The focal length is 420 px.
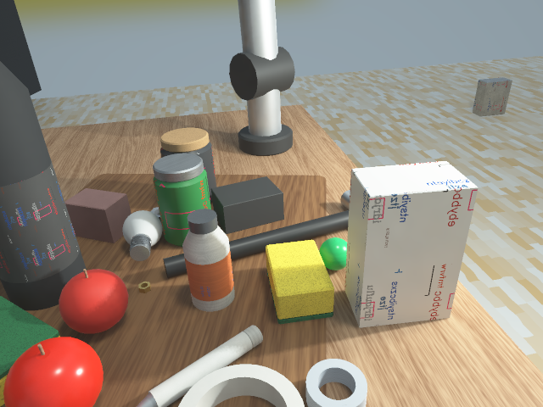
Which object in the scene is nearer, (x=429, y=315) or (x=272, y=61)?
(x=429, y=315)

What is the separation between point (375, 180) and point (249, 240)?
0.685ft

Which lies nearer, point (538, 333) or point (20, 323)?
point (20, 323)

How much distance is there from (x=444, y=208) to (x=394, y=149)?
258.2 cm

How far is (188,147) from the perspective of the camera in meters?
0.614

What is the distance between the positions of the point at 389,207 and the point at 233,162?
19.73 inches

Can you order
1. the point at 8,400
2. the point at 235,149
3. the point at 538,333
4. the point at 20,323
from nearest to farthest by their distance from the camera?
the point at 8,400 → the point at 20,323 → the point at 235,149 → the point at 538,333

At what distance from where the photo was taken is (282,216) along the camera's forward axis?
24.45 inches

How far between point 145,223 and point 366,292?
0.298m

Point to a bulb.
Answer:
(142, 233)

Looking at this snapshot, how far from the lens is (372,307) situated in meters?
0.418

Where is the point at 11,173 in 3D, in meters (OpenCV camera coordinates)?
(-0.251, -0.029, 0.403)

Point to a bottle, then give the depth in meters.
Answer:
(208, 262), 0.429 meters

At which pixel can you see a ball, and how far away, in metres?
[334,253], 0.491 metres

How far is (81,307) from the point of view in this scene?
40.6cm

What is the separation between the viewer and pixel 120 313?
43.1 centimetres

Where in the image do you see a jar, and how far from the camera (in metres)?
[180,192], 0.527 metres

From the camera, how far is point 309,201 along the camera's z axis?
671 millimetres

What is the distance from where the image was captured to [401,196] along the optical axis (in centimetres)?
35.9

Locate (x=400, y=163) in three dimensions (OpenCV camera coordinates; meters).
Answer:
(0.810, -0.254, 2.634)

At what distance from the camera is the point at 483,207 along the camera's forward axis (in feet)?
6.948
